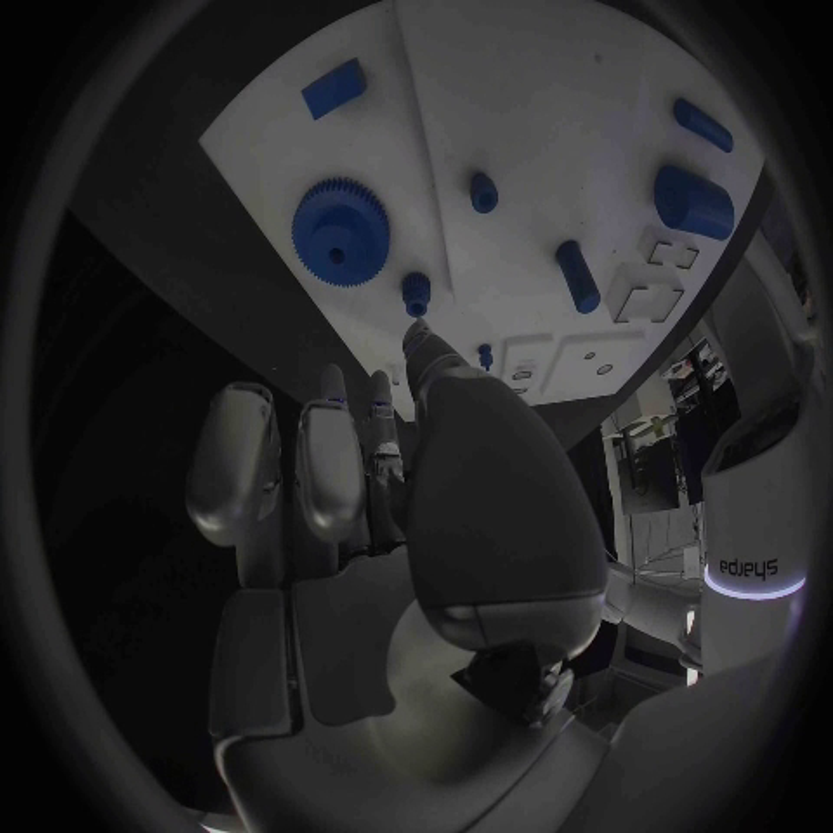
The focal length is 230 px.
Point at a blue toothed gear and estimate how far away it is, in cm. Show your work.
Location: (339, 229)
Endpoints: (341, 179), (341, 285)
Apparent size = 285 - 179 = 106 px
True size ≈ 5.4 cm
Depth = focal length * true size / apparent size = 230 * 5.4 / 106 = 11.7 cm
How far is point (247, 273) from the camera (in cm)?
14.7
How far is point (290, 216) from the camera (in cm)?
11.4
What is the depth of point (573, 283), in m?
0.11
